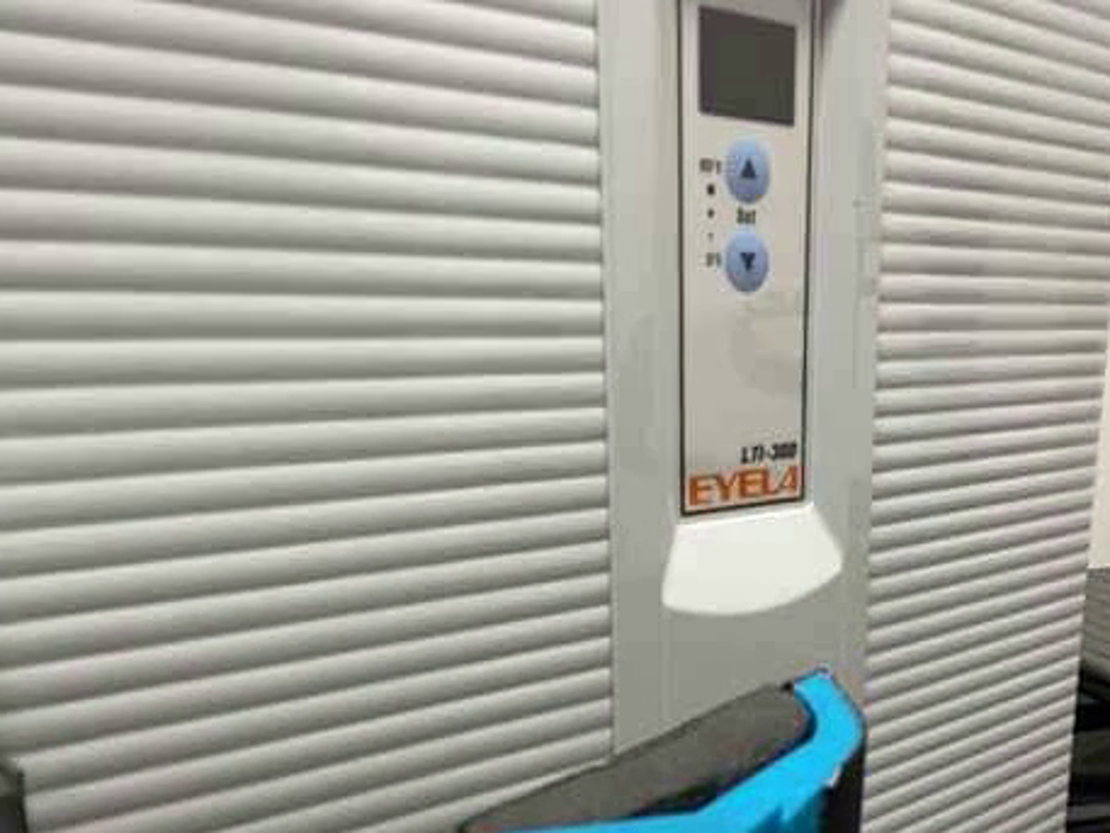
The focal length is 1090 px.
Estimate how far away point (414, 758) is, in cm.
20.8
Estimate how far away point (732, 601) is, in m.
0.248
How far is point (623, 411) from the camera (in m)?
0.223
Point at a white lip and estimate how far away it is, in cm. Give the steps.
Location: (751, 567)
Edge pixels: (742, 514), (756, 612)
Size in the image = √((756 − 742)² + (612 − 514)²) = 99 px
Actual size ≈ 2.3 cm
Depth = focal length × actual size / size in the image = 1090 × 2.3 / 99 = 25.3 cm
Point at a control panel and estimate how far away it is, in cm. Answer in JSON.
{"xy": [744, 319], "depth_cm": 23.8}
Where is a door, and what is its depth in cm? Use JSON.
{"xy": [268, 465], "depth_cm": 18.3}
